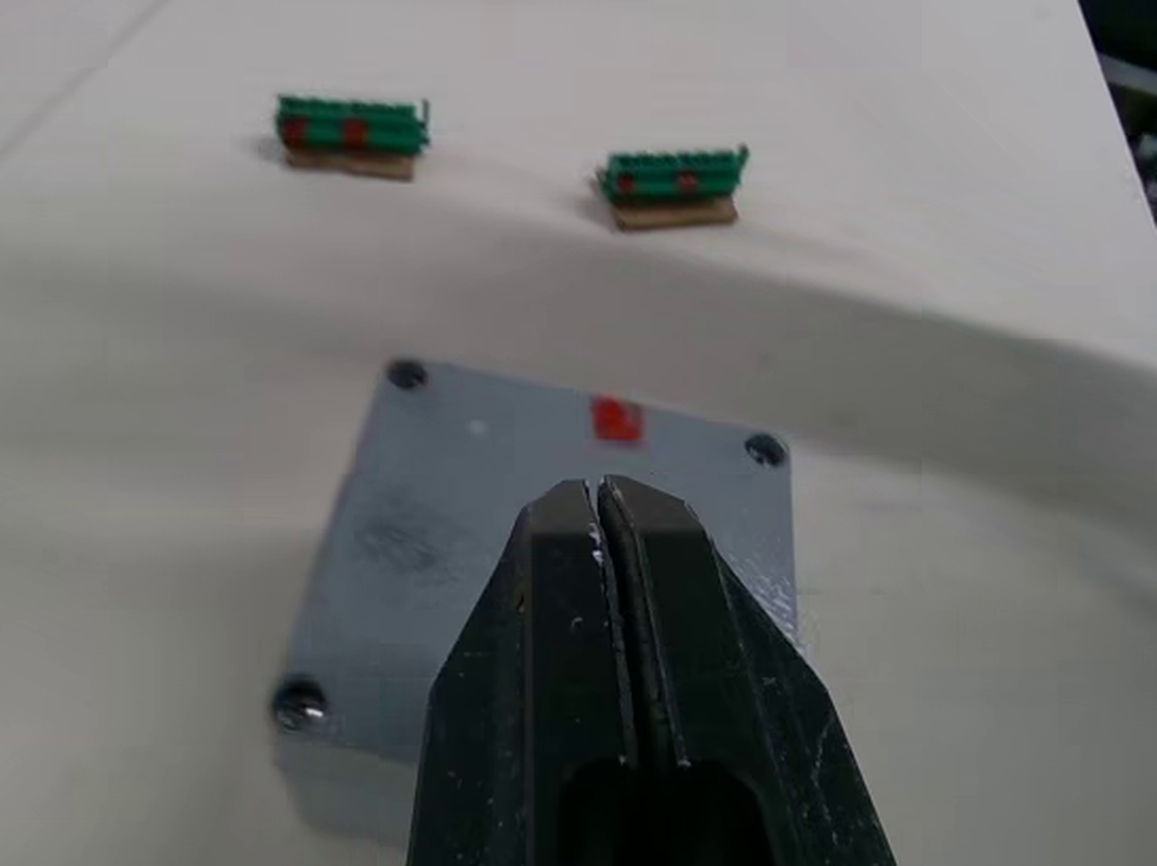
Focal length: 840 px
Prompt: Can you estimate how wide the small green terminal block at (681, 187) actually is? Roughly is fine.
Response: Something like 0.02 metres.

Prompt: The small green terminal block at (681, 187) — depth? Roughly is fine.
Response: It's roughly 0.26 metres from the lens.

